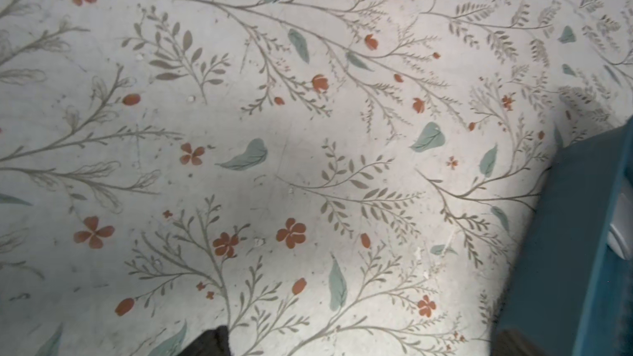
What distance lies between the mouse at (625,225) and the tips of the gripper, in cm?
28.5cm

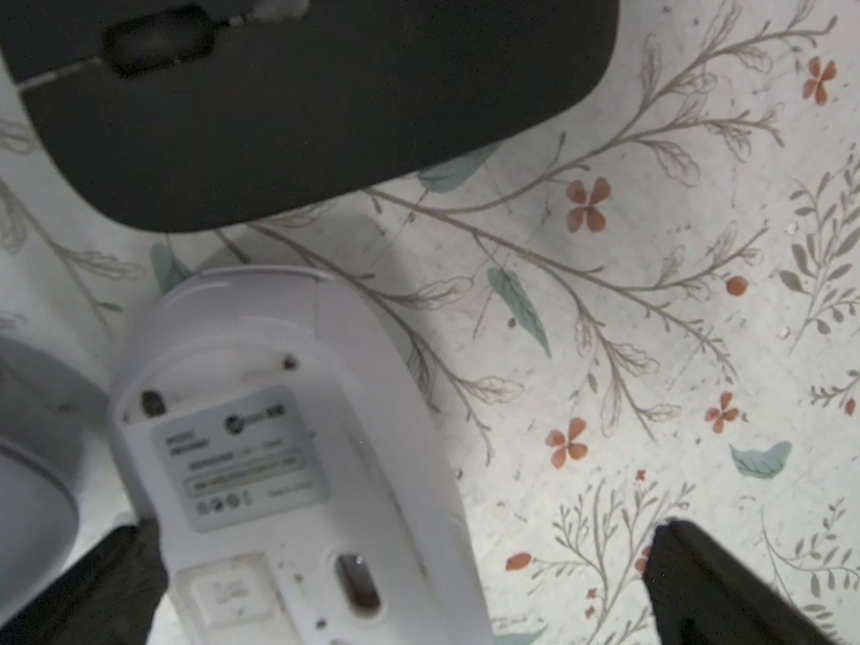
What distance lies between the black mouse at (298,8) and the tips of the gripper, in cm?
8.8cm

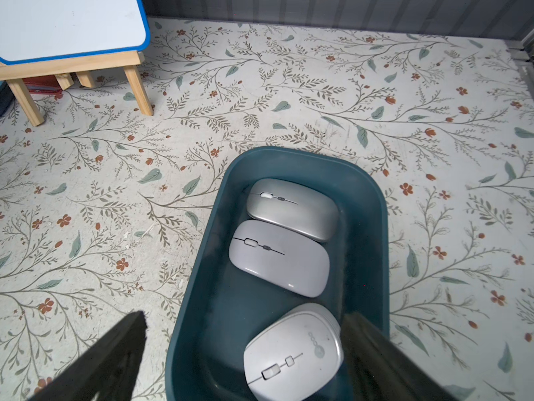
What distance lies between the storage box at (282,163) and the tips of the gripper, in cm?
20.1cm

